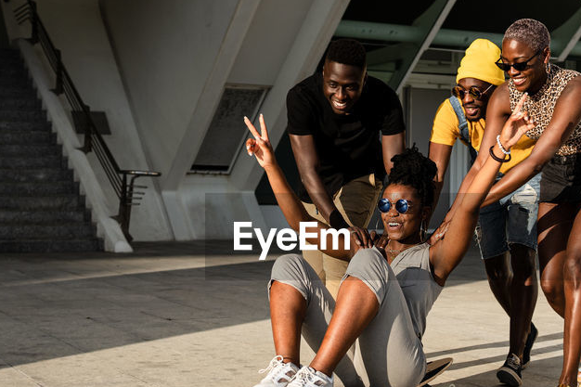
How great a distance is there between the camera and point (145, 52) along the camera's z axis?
52.6ft

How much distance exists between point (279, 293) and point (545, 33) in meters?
1.56

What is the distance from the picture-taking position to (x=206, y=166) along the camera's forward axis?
15351mm

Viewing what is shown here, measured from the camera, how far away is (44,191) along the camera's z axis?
45.7 ft

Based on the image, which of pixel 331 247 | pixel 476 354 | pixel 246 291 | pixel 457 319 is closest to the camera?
pixel 331 247

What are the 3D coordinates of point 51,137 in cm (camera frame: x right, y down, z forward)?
(-337, -78, 1527)

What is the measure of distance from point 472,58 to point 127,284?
507 cm

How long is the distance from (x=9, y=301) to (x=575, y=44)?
1014 centimetres

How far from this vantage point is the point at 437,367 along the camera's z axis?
4.39 metres

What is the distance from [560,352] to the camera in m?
5.81

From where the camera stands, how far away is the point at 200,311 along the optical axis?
7554 mm

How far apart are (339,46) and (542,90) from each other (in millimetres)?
922

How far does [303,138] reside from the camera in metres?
4.96

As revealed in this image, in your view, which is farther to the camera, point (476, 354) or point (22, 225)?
point (22, 225)

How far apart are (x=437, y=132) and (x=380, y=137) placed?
0.99ft

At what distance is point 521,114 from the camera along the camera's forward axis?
13.4 feet

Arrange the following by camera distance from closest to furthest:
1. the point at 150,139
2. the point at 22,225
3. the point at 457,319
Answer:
the point at 457,319 < the point at 22,225 < the point at 150,139

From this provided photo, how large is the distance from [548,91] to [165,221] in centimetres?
1088

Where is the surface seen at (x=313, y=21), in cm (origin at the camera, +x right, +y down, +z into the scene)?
(30, -217, 1341)

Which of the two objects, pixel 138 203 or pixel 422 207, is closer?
pixel 422 207

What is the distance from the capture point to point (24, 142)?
49.2 feet

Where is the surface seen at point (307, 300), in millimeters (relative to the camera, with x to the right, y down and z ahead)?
(68, 419, 4118)

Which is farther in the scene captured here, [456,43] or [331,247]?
[456,43]
